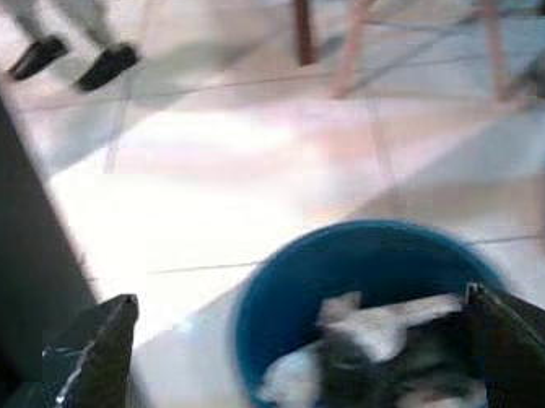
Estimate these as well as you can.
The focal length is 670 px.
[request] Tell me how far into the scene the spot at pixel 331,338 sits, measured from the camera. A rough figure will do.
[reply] roughly 0.75 meters
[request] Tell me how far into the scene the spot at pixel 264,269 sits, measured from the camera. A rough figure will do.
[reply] roughly 0.73 meters
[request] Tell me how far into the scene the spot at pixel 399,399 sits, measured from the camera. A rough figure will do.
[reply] roughly 0.72 meters
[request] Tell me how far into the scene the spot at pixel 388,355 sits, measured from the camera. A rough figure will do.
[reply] roughly 0.73 meters
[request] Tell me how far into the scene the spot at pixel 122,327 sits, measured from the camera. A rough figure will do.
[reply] roughly 0.11 meters
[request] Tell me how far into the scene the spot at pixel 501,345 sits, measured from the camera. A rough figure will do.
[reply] roughly 0.10 meters
